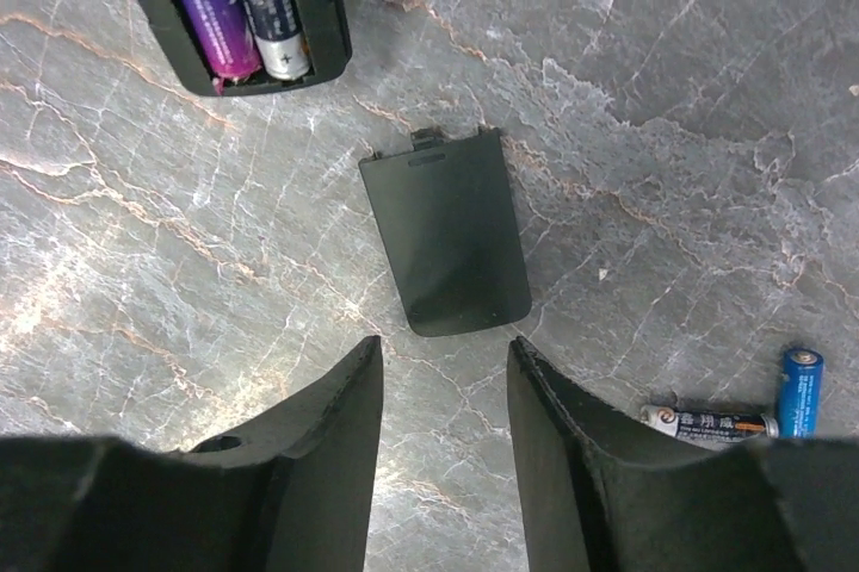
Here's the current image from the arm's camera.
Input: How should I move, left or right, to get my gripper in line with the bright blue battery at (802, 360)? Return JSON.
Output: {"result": "right"}
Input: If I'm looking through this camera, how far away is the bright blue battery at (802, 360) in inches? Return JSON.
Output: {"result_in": 6.0}
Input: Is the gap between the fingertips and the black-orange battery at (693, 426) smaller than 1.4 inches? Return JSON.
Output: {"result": false}
